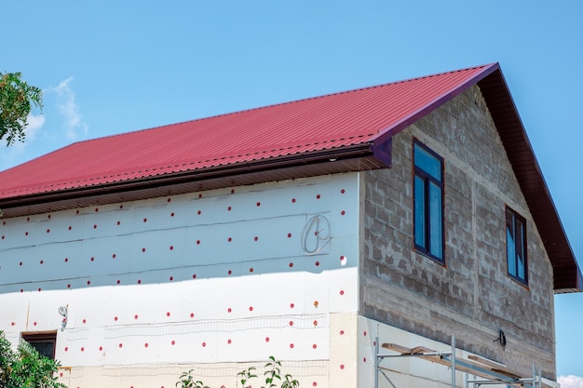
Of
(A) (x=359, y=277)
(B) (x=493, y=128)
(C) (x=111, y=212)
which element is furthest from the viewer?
(B) (x=493, y=128)

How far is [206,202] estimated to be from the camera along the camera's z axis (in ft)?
51.4

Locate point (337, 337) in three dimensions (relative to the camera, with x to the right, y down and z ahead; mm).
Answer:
(655, 2037, 13750)

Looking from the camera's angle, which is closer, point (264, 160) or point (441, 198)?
point (264, 160)

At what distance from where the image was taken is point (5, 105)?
473 inches

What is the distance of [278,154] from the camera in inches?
563

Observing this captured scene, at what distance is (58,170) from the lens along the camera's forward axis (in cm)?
1923

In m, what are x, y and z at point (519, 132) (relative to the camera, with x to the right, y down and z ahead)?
(4.77, -1.29, 20.28)

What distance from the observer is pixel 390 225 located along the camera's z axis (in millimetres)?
15094

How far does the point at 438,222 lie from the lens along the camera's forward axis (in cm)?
1691

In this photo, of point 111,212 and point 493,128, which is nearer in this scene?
point 111,212

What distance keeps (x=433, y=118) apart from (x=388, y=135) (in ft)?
12.2

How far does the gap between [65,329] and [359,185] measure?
5.98m

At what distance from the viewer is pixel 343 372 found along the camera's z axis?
1358 centimetres

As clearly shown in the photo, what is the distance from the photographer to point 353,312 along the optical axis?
13750 millimetres

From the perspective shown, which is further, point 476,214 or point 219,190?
point 476,214

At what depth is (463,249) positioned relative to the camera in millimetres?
17578

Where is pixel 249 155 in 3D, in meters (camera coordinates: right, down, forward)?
(-0.64, -0.58, 14.73)

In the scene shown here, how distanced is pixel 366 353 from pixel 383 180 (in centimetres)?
280

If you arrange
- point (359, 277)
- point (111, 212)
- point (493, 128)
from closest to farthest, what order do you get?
point (359, 277), point (111, 212), point (493, 128)

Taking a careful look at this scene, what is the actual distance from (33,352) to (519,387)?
9739mm

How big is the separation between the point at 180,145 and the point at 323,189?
4.48 m

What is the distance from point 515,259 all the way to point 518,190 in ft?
5.33
